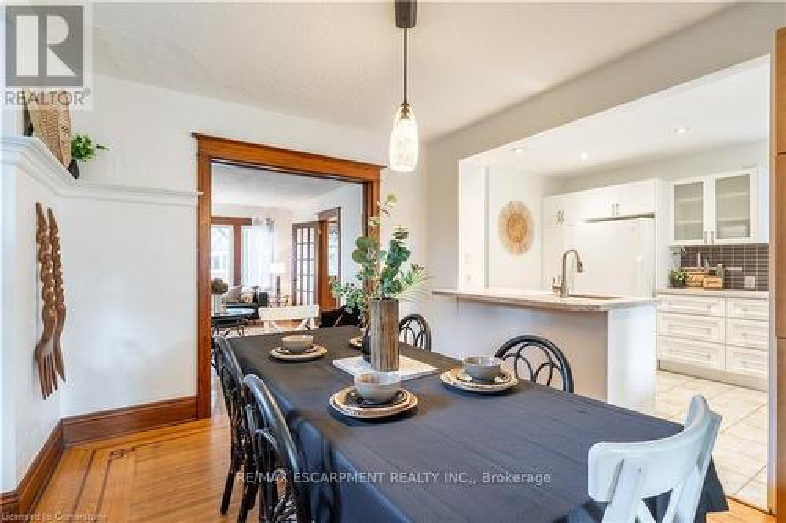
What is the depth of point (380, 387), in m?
1.233
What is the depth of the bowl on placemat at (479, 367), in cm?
151.9
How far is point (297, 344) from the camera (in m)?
2.018
